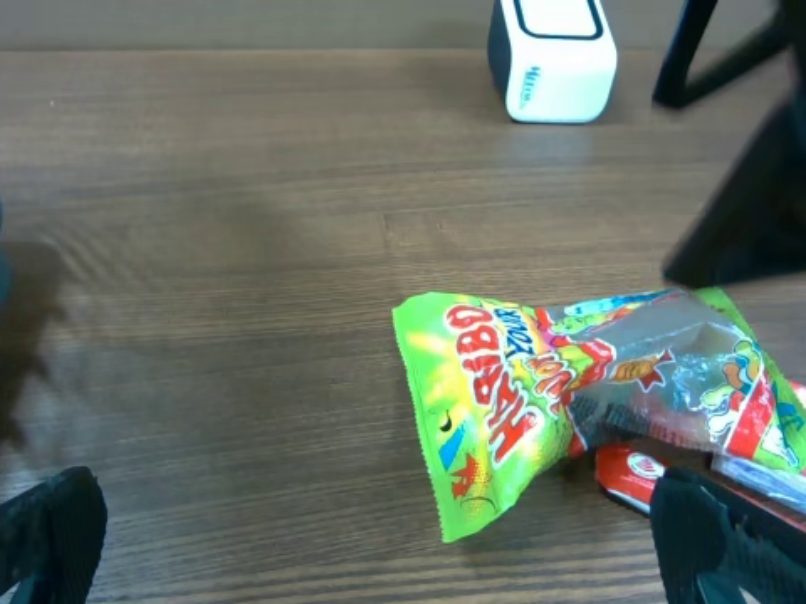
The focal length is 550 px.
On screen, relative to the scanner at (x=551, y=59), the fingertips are lower.
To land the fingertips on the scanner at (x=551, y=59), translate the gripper 0.134 metres right, 0.056 metres up and 0.406 metres forward.
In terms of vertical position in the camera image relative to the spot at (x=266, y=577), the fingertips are further up.
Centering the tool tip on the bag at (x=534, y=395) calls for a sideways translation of 0.060 metres right.
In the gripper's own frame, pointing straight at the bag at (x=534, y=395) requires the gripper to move down.
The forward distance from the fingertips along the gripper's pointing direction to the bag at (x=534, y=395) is 0.108 metres.
